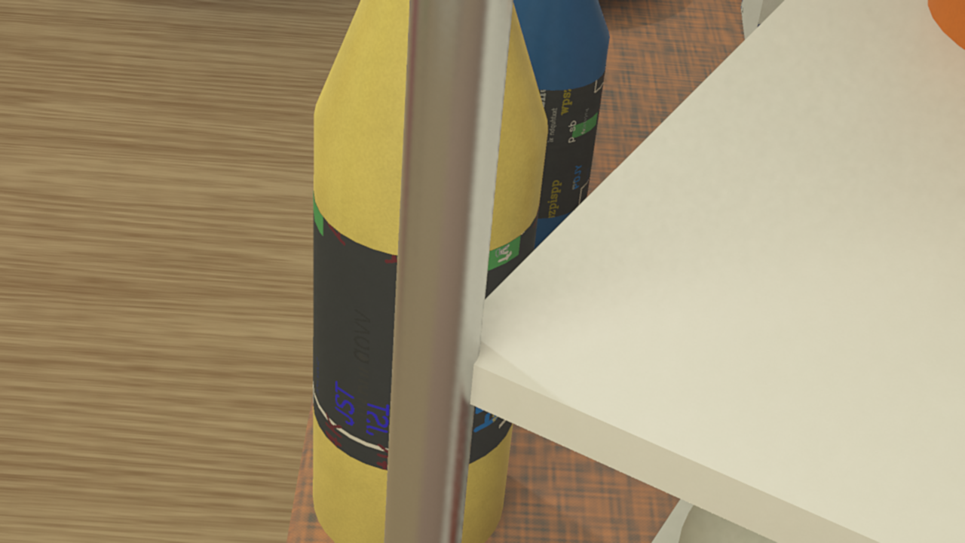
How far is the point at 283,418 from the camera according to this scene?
4.695 feet

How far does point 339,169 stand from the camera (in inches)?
13.44

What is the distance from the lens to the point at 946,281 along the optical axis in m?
0.239

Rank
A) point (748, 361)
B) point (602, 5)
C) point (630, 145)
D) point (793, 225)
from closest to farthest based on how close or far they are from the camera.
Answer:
point (748, 361) → point (793, 225) → point (630, 145) → point (602, 5)

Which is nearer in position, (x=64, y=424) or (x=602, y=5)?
(x=602, y=5)

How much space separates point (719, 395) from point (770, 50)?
4.68 inches

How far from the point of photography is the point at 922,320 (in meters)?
0.230

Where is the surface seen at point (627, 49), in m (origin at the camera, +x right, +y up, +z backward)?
(0.073, 0.111, -0.695)

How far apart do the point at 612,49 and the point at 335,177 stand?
1.229 ft

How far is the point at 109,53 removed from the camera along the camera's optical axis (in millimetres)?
2020

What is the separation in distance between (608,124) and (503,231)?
29.4 cm

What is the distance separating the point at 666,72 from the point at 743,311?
465 millimetres

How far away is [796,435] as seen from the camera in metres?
0.205

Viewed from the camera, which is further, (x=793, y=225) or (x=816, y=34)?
(x=816, y=34)

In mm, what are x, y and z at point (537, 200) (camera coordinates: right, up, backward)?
(14, 18, -361)

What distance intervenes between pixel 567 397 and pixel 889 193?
0.293 ft

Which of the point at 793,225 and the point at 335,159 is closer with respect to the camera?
the point at 793,225

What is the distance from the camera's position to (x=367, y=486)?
39.7 centimetres

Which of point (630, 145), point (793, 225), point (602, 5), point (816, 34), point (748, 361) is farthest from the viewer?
point (602, 5)

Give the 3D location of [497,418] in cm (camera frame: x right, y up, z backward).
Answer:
(0.4, -4.2, -39.4)

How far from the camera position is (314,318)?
38.5 centimetres

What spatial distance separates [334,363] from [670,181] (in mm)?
149

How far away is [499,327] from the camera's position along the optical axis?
0.220 metres
